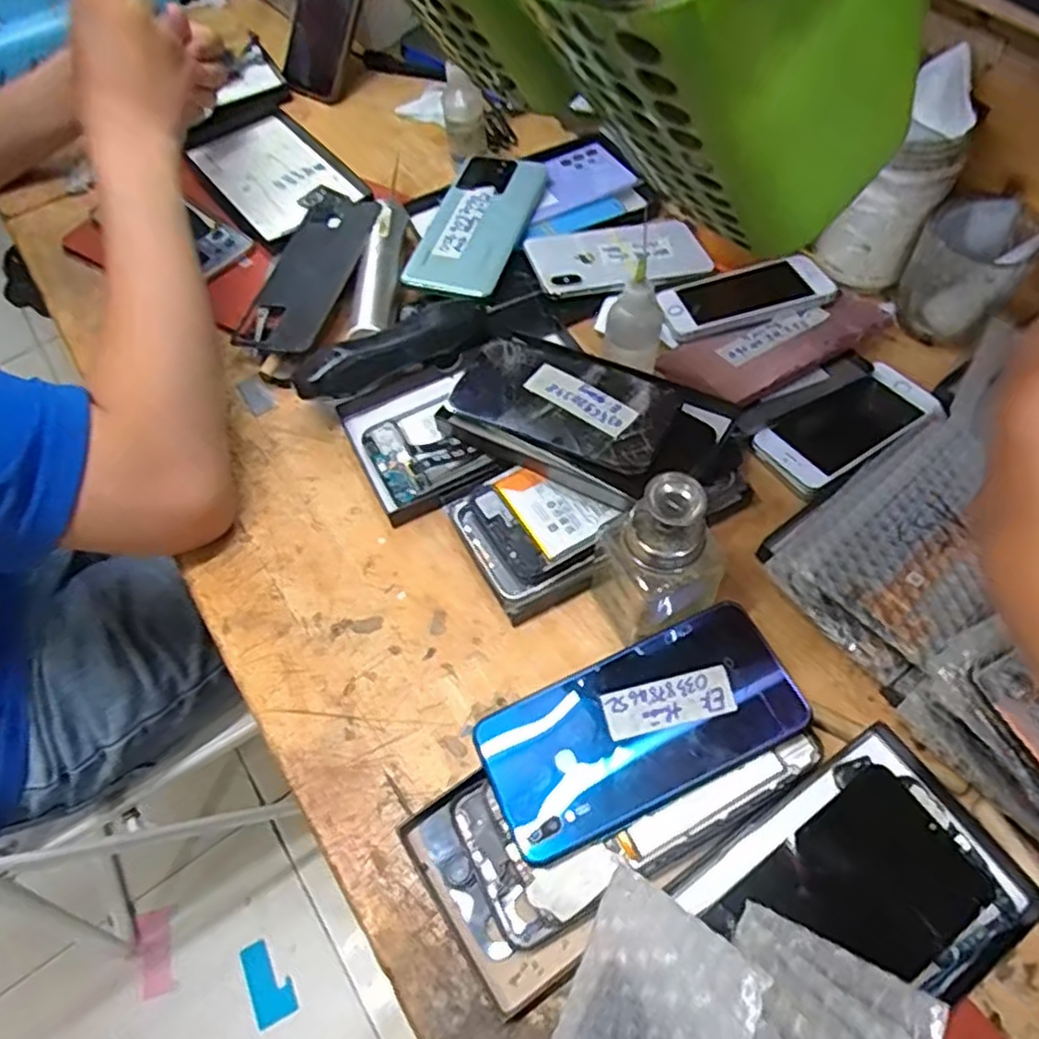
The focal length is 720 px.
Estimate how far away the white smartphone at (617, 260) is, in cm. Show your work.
Edge pixels: (534, 273), (703, 247)
True span across the view ~ 13.7 cm
Apparent span = sqrt((703 - 534)**2 + (273 - 247)**2) = 171 px
Distance from the camera = focal length * true span / apparent span = 720 * 13.7 / 171 = 57.7 cm
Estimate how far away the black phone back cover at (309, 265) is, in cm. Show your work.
Edge pixels: (348, 200), (264, 356)
True span across the view ~ 14.2 cm
Apparent span = sqrt((348 - 264)**2 + (356 - 200)**2) = 177 px
Distance from the camera = focal length * true span / apparent span = 720 * 14.2 / 177 = 57.8 cm
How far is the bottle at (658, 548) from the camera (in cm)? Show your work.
Edge pixels: (592, 589), (710, 530)
True span across the view ~ 6.9 cm
Apparent span = sqrt((710 - 592)**2 + (589 - 530)**2) = 132 px
Distance from the camera = focal length * true span / apparent span = 720 * 6.9 / 132 = 37.6 cm
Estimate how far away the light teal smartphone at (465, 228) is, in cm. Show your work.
Edge pixels: (518, 160), (442, 294)
True span across the view ~ 12.7 cm
Apparent span = sqrt((518 - 442)**2 + (294 - 160)**2) = 154 px
Distance from the camera = focal length * true span / apparent span = 720 * 12.7 / 154 = 59.4 cm
